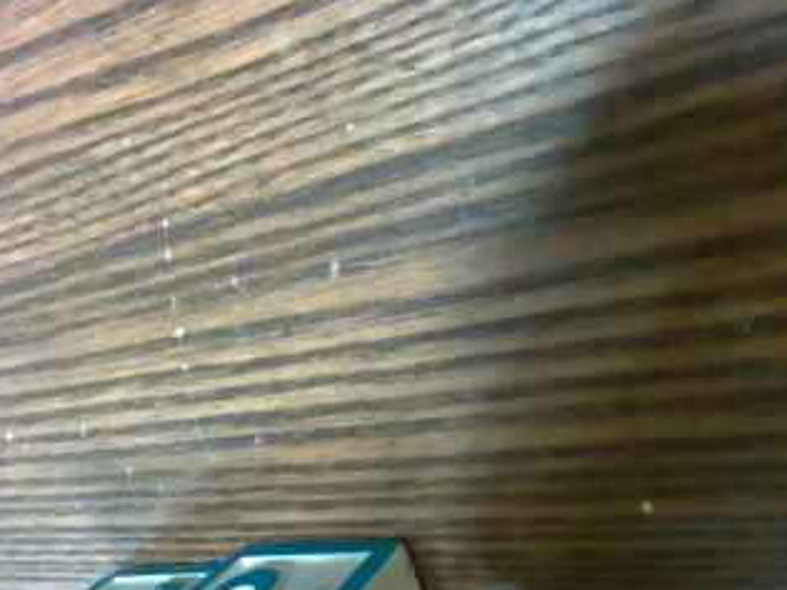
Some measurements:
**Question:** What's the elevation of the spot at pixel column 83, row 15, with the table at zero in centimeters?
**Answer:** 0.0 cm.

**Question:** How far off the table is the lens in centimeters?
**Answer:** 8.2 cm.

